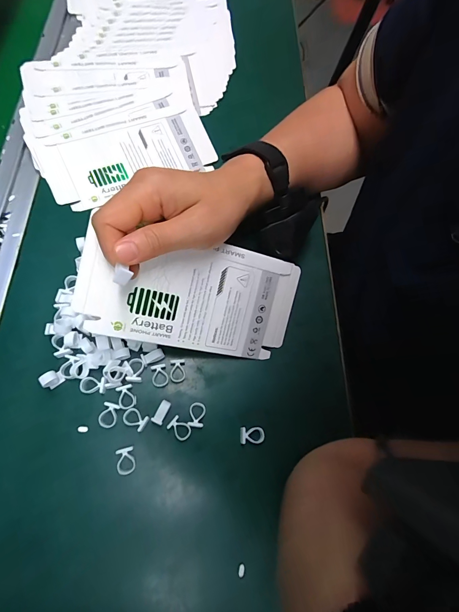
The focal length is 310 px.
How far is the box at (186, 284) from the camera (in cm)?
24.9
